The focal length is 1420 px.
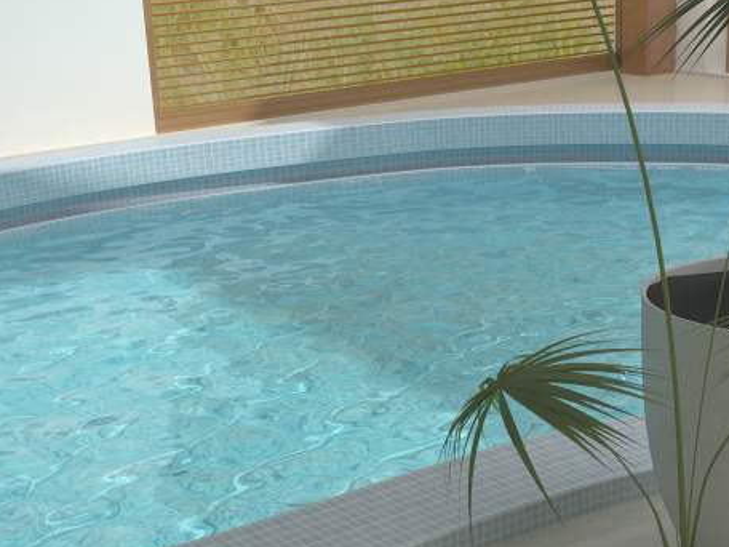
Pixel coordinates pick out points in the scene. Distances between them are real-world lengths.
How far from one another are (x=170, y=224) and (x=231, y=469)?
12.3 ft

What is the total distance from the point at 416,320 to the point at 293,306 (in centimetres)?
63

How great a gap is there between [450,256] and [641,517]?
3.72 meters

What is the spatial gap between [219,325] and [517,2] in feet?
35.9

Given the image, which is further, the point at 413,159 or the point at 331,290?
the point at 413,159

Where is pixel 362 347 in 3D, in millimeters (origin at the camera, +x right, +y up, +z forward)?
(-10, -305, 5781)

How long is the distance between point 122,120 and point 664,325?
22.4 ft

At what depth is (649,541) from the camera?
11.0ft

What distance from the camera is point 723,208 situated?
786 cm

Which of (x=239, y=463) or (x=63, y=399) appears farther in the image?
(x=63, y=399)

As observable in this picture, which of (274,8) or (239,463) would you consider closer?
(239,463)

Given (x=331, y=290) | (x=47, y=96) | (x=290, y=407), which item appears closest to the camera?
(x=290, y=407)

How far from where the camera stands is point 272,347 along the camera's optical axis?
5.84 meters

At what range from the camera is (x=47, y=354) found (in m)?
5.91

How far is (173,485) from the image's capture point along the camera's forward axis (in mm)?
4502

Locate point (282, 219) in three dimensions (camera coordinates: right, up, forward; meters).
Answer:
(-0.47, 0.30, 8.14)

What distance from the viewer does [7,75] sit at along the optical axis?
29.2ft

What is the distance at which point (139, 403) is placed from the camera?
5.26 meters

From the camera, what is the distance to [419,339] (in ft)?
19.2

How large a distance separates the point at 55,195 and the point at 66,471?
395 centimetres

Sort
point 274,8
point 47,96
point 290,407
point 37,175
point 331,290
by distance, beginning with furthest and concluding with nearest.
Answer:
point 274,8
point 47,96
point 37,175
point 331,290
point 290,407

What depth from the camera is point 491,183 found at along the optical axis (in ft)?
29.0

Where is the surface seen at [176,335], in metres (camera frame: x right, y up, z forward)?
(-0.80, -0.27, 6.08)
